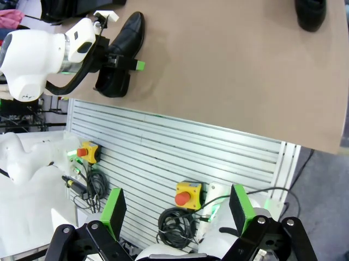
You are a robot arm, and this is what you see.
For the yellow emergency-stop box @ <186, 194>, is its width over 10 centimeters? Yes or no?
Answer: no
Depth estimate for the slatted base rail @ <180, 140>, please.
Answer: 65.9 centimeters from the camera.
